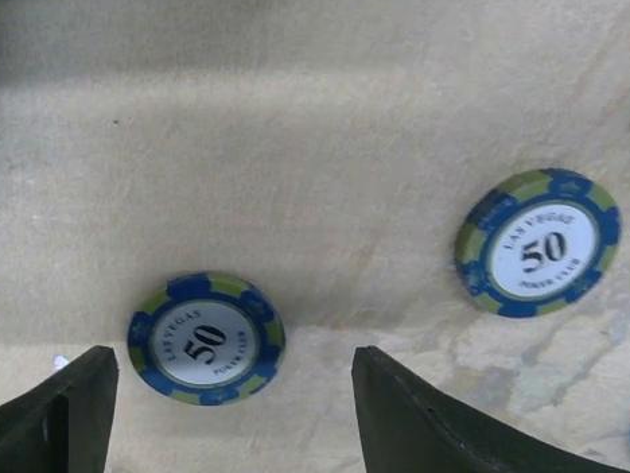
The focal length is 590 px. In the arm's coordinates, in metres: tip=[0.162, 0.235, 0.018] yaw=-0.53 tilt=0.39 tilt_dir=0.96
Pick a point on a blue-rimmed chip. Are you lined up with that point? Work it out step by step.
Blue-rimmed chip: pixel (203, 333)
Where the gripper would land: (234, 347)
Offset right in the picture ≈ -0.007 m
Offset up in the picture ≈ 0.005 m
Picture right, in the arm's axes = (cos(yaw), sin(yaw)) = (cos(-0.53), sin(-0.53)) = (0.863, -0.506)
Picture up, in the arm's axes = (-sin(yaw), cos(yaw)) = (0.506, 0.863)
Move = offset right × picture right + offset up × picture up = -0.007 × (0.863, -0.506) + 0.005 × (0.506, 0.863) = (-0.004, 0.008) m
Goal = tip + move = (0.162, 0.235) + (-0.004, 0.008) = (0.158, 0.243) m
Length of the move = √((-0.004)² + 0.008²) = 0.009 m
Lined up (within 0.02 m)? 0.009 < 0.02, so yes
